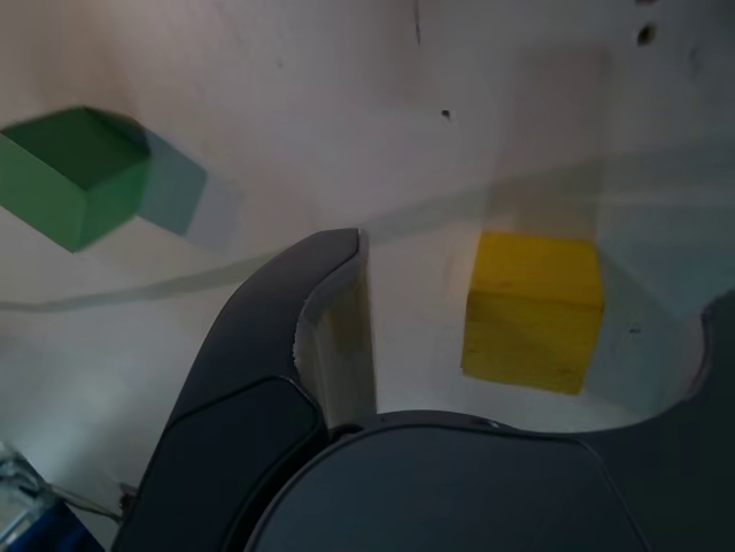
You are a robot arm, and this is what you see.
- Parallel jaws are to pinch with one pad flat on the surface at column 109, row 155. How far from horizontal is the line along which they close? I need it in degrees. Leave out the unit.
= 1
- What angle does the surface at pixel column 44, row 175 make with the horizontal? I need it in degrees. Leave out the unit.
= 3
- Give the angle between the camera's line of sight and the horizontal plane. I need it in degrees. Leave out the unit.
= 52
